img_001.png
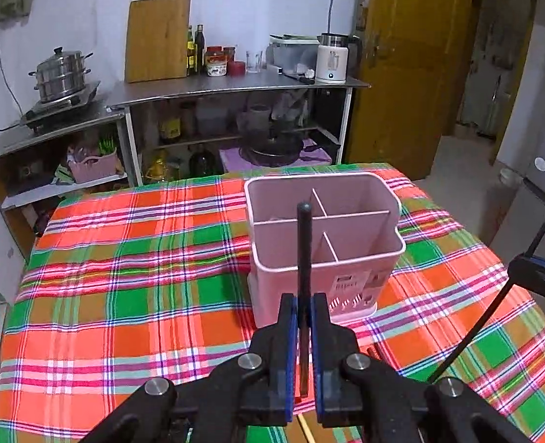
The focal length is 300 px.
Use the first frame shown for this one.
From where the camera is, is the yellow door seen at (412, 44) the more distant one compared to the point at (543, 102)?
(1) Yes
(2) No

2

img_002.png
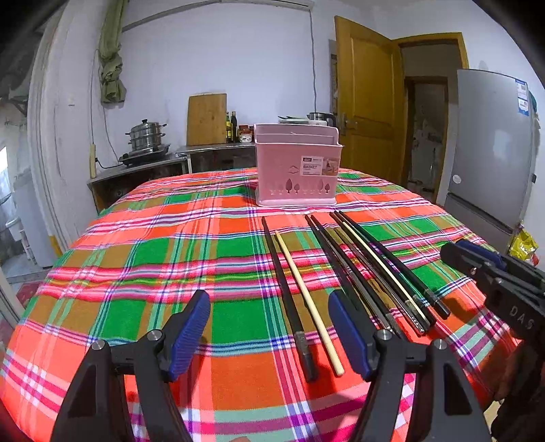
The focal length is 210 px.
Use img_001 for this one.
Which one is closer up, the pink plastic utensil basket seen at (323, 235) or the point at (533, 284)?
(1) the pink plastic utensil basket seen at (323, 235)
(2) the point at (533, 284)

2

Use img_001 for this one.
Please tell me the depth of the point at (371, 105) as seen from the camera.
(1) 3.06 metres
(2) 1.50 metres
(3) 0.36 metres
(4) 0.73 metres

2

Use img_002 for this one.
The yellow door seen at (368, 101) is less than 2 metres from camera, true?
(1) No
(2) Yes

2

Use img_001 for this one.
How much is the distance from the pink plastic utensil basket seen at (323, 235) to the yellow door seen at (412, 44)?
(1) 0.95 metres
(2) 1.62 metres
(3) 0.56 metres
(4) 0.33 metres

2

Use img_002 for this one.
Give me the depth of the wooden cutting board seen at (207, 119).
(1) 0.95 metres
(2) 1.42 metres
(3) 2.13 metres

2

